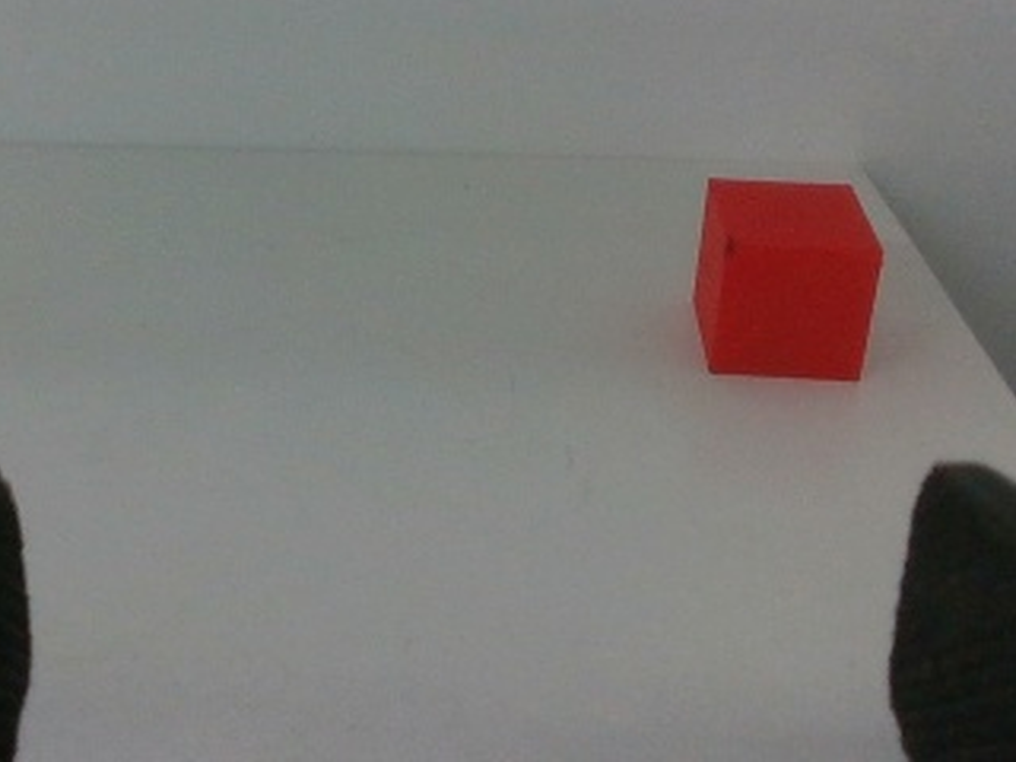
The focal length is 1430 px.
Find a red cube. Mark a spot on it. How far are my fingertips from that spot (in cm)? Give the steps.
Where the fingertips would meet: at (468, 570), depth ≈ 11.9 cm
Red cube: at (785, 242), depth ≈ 47.4 cm
Ahead = object depth - fingertip depth = 47.4 - 11.9 = 35.5 cm
Right of the fingertips ≈ 12.4 cm
Down from the fingertips ≈ -1.3 cm
Straight-line distance = √(ahead² + right² + down²) = √(35.5² + 12.4² + (-1.3)²) = 37.6 cm
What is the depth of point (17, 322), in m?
0.503
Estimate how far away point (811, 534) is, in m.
0.418
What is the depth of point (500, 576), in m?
0.395
